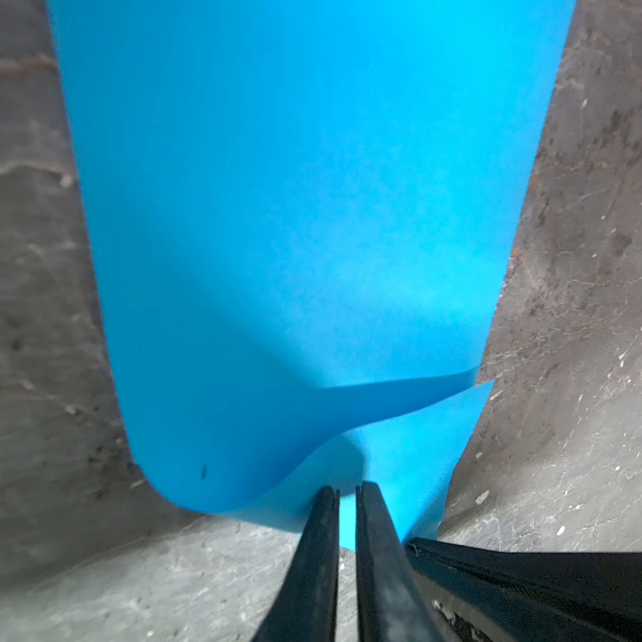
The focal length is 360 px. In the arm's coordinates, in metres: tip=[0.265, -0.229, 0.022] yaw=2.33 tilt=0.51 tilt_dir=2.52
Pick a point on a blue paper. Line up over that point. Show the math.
Blue paper: pixel (304, 145)
Spot straight below the gripper: (332, 491)
Offset right in the picture ~ -0.004 m
Offset up in the picture ~ 0.083 m
Picture right, in the arm's axes = (cos(yaw), sin(yaw)) = (cos(2.33), sin(2.33)) = (-0.688, 0.725)
Picture up, in the arm's axes = (-sin(yaw), cos(yaw)) = (-0.725, -0.688)
Move = offset right * picture right + offset up * picture up = -0.004 * (-0.688, 0.725) + 0.083 * (-0.725, -0.688) = (-0.057, -0.060) m
Goal = tip + move = (0.265, -0.229) + (-0.057, -0.060) = (0.208, -0.289) m
Length of the move = sqrt((-0.057)**2 + (-0.060)**2) = 0.083 m
Lined up to begin with (within 0.02 m)? 0.083 >= 0.02, so no
